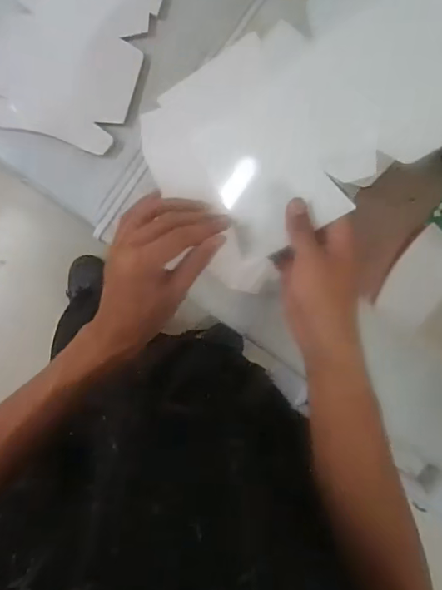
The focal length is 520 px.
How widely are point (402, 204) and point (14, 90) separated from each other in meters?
0.484

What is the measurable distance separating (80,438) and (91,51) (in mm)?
462

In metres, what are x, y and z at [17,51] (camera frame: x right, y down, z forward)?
(-0.249, -0.298, 0.619)

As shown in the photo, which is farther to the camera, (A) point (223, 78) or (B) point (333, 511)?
(A) point (223, 78)

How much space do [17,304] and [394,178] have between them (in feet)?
4.158

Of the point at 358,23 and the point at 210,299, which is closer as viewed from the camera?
the point at 358,23

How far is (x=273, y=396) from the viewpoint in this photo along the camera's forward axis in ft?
1.741

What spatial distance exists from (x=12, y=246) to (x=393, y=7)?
1.344m

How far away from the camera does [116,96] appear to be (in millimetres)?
608

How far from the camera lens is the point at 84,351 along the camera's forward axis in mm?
434

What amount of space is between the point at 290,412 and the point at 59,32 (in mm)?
515

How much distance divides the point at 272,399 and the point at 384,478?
5.61 inches

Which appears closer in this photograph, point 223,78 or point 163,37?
point 223,78

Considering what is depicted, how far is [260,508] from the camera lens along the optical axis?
362mm

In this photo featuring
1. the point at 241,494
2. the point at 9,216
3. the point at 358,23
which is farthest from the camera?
the point at 9,216

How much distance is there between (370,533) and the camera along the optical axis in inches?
15.01

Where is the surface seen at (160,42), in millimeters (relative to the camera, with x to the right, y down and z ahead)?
(-74, -306, 613)

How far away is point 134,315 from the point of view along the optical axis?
0.428 metres

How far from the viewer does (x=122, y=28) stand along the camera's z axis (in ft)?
2.001

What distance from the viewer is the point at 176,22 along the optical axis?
0.614 meters

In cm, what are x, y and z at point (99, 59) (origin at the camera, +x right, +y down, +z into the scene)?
(-14.6, -28.3, 60.9)

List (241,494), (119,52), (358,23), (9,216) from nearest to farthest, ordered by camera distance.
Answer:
1. (241,494)
2. (358,23)
3. (119,52)
4. (9,216)

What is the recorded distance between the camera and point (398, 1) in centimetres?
41.1
